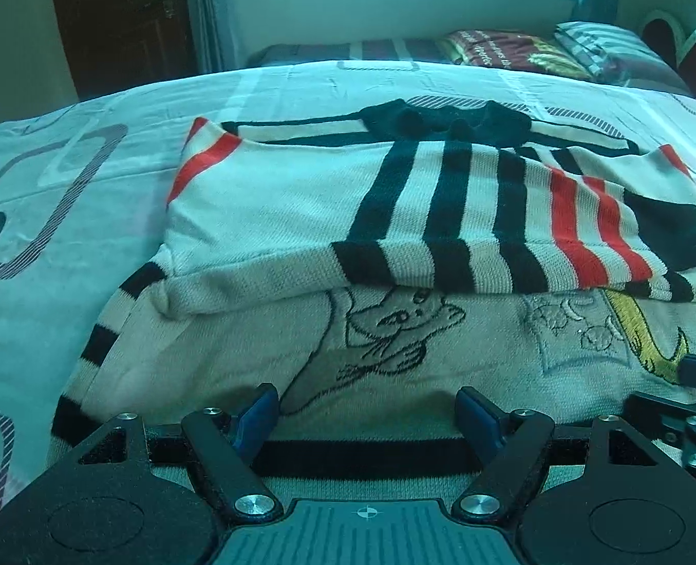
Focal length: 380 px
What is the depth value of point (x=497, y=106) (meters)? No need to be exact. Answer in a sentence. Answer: Along the camera's viewing axis, point (x=497, y=106) is 0.33 m out.
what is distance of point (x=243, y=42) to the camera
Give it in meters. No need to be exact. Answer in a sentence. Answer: Measured from the camera, point (x=243, y=42) is 1.61 m away.
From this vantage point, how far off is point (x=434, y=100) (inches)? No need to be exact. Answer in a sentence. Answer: Point (x=434, y=100) appears at a camera distance of 15 in.
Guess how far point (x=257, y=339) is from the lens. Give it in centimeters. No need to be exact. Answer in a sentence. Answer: The distance between the lens and point (x=257, y=339) is 18 cm.
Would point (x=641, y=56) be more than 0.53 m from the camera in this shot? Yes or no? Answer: Yes.
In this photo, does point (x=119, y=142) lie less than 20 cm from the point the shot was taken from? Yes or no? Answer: No.
